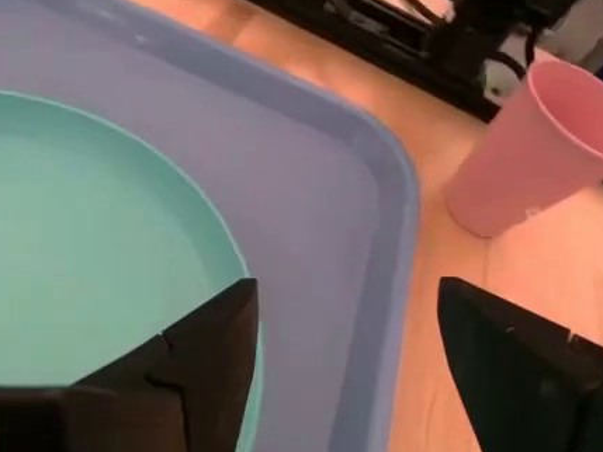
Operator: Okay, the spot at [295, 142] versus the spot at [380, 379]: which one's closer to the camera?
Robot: spot at [380, 379]
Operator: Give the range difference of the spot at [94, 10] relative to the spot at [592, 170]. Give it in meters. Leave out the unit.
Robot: 0.054
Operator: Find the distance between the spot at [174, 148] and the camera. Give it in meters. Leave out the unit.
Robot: 0.280
